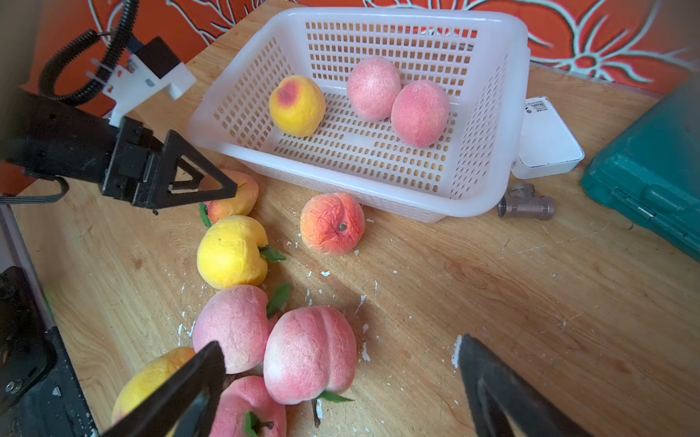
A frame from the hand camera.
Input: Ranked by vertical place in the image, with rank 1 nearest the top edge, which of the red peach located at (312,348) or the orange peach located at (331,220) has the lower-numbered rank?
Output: The orange peach
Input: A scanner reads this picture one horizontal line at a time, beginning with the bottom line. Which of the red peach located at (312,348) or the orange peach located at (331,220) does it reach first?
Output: The red peach
